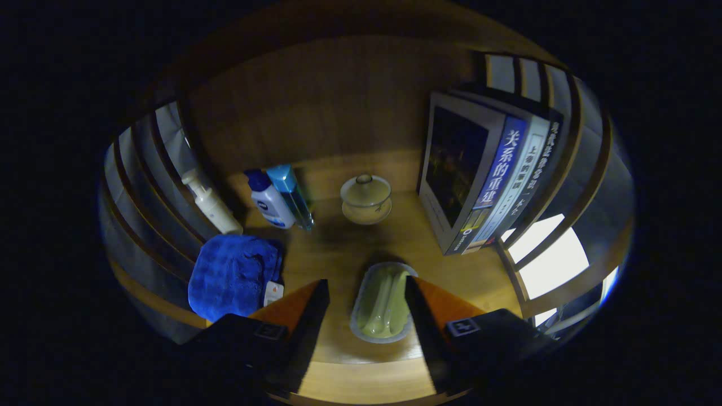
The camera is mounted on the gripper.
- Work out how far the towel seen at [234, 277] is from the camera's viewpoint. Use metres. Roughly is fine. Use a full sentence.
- Relative to the camera, the towel seen at [234, 277] sits at a depth of 0.19 m.
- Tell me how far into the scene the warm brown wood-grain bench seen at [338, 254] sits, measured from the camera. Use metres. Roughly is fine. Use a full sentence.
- The camera sees the warm brown wood-grain bench seen at [338, 254] at a depth of 0.30 m.
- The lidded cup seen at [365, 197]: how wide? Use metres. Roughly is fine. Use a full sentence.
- The lidded cup seen at [365, 197] is approximately 0.08 m in width.
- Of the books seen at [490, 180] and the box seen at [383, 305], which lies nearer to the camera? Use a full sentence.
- Comparing the books seen at [490, 180] and the box seen at [383, 305], the smaller distance from the camera belongs to the books.
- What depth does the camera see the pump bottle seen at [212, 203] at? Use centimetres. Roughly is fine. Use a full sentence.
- From the viewpoint of this photo, the pump bottle seen at [212, 203] is 25 cm away.
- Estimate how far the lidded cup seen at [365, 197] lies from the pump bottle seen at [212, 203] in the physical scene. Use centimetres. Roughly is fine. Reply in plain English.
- Straight-line distance, the pump bottle seen at [212, 203] to the lidded cup seen at [365, 197]: 28 cm.
